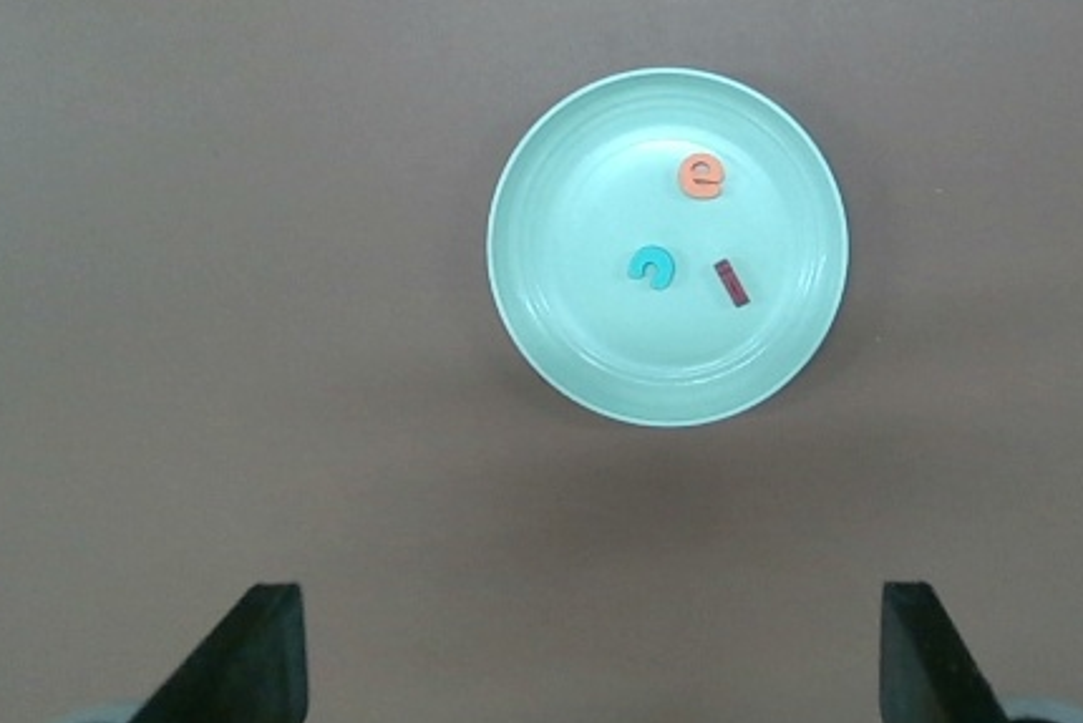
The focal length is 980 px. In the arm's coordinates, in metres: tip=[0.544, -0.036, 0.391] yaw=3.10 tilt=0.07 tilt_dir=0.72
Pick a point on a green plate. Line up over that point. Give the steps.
Green plate: pixel (590, 192)
Spot straight below the gripper: (676, 249)
Error right in the image ≈ -0.048 m
Error up in the image ≈ 0.033 m
Image right, in the arm's axes = (cos(yaw), sin(yaw)) = (cos(3.10), sin(3.10)) = (-0.999, 0.042)
Image up, in the arm's axes = (-sin(yaw), cos(yaw)) = (-0.042, -0.999)
Move = error right × image right + error up × image up = -0.048 × (-0.999, 0.042) + 0.033 × (-0.042, -0.999) = (0.047, -0.035) m
Target = tip + move = (0.544, -0.036) + (0.047, -0.035) = (0.591, -0.071) m
Distance to move = √(0.047² + (-0.035)²) = 0.059 m
Lined up to begin with (within 0.02 m)? 0.059 ≥ 0.02, so no
